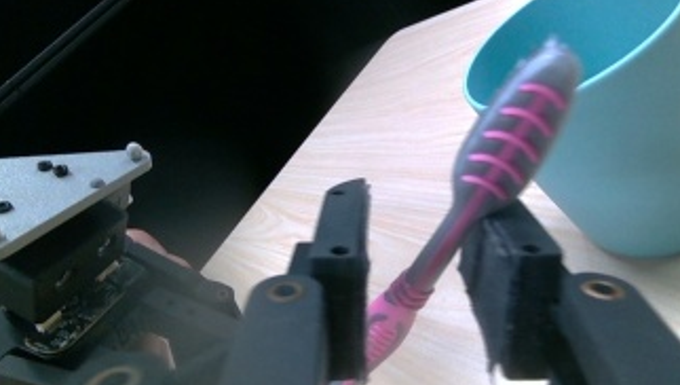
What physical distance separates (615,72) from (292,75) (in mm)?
1256

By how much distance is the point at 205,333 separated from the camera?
190mm

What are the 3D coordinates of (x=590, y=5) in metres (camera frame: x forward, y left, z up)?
(0.191, -0.109, 0.082)

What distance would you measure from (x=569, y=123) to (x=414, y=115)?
316 mm

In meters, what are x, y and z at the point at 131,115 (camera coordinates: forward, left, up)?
(1.172, 0.510, 0.191)

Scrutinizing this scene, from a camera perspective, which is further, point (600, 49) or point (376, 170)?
point (376, 170)

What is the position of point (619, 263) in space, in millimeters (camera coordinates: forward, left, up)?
(197, -126, -32)

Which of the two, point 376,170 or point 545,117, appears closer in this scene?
point 545,117

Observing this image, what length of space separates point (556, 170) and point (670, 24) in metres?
0.060

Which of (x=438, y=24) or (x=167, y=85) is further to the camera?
(x=167, y=85)

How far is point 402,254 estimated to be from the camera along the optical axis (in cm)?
31.7

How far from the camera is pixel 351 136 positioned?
1.743 ft

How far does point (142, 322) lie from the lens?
197 mm

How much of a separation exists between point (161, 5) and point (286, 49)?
330 mm

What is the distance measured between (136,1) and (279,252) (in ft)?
3.206

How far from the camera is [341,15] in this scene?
1357mm

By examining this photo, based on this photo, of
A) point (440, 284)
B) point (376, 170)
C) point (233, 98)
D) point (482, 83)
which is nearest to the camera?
point (482, 83)

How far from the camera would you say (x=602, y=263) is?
7.99 inches

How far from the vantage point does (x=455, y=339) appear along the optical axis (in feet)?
0.772

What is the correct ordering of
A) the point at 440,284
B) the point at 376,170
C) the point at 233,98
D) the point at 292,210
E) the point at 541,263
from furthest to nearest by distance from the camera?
the point at 233,98 > the point at 292,210 > the point at 376,170 > the point at 440,284 > the point at 541,263

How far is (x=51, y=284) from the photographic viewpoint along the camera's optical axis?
0.161 meters

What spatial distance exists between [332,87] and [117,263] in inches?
48.49

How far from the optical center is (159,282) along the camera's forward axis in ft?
0.665
